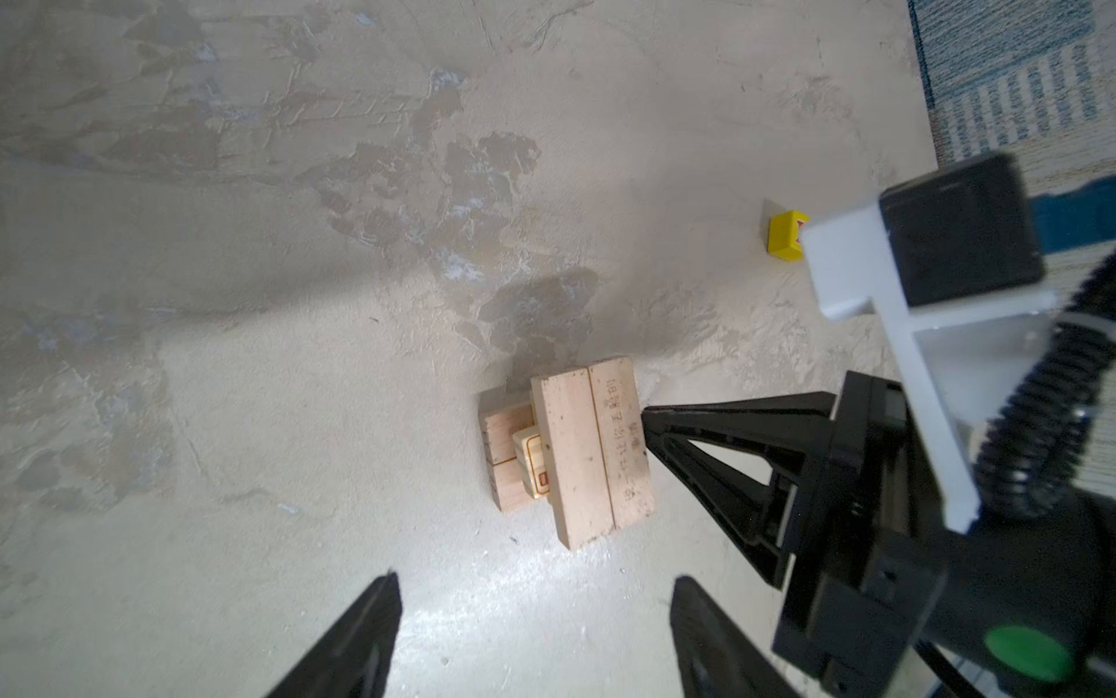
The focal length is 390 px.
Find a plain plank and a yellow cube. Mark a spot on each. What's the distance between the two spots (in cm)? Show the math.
Plain plank: at (564, 415), depth ≈ 17.9 cm
Yellow cube: at (784, 226), depth ≈ 30.6 cm
Difference in the image plane ≈ 21.5 cm
Depth difference = 30.6 − 17.9 = 12.7 cm
Distance = √(difference in the image plane² + depth difference²) = √(21.5² + 12.7²) = 25.0 cm
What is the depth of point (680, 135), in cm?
28.8
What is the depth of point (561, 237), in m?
0.248
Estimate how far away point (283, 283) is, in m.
0.190
